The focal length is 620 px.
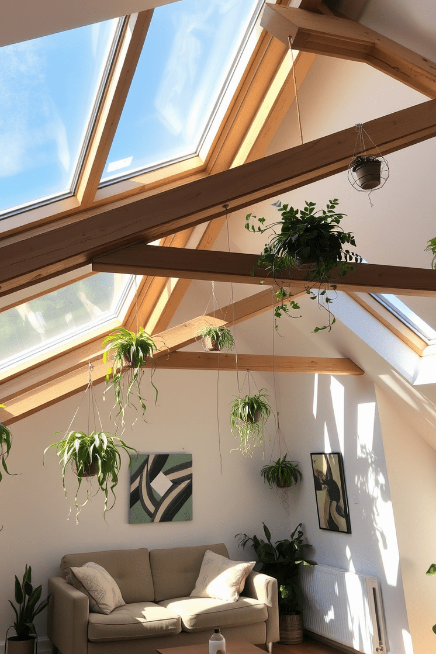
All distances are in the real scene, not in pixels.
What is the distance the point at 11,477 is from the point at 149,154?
12.7 ft

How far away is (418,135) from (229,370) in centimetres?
423

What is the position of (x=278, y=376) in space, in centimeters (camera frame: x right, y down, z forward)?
(74, 60, 754)

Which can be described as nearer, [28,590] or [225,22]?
[225,22]

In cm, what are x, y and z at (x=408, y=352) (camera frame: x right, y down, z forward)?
(169, 23, 550)

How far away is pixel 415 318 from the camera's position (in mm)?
5317

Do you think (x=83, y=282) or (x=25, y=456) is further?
(x=25, y=456)

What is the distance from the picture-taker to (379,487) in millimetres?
5820

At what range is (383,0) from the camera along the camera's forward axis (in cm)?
296

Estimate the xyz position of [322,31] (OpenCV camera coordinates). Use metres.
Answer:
(0.49, -1.38, 2.88)

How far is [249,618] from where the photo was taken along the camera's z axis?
579 centimetres

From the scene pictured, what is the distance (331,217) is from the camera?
2.88 meters

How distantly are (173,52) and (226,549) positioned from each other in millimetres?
5254

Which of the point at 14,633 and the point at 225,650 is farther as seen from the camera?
the point at 14,633

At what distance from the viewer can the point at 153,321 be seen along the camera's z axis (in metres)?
5.50

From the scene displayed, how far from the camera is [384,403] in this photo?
5.93 m

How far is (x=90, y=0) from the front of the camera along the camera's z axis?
80.5 inches

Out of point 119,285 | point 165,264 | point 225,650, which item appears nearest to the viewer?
point 165,264

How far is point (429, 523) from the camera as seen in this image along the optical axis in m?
5.69

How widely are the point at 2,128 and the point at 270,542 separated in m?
5.61

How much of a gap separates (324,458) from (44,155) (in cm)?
453

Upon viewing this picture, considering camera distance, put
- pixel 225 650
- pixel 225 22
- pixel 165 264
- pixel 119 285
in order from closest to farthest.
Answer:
pixel 165 264, pixel 225 22, pixel 225 650, pixel 119 285

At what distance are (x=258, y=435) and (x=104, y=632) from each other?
9.45ft
